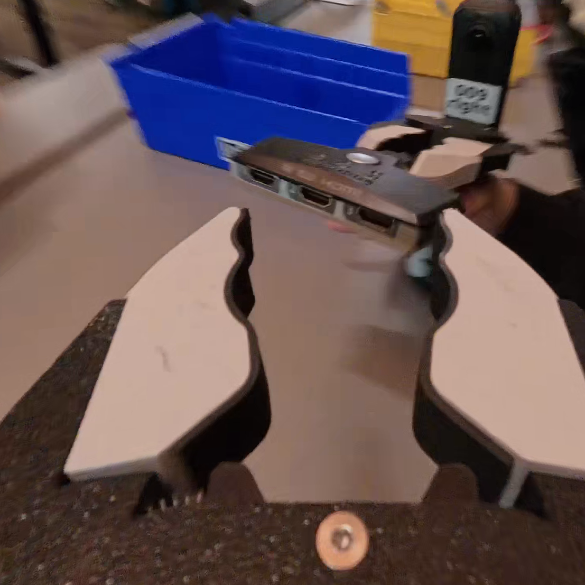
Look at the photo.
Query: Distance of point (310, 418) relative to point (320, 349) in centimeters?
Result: ~5.5 cm
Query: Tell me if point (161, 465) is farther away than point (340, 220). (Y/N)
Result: N
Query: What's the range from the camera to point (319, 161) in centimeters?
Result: ~16.8 cm
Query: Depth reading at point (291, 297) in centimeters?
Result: ~36.7 cm
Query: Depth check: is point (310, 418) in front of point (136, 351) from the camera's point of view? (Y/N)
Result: N
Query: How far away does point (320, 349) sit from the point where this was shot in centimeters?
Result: ~33.1 cm
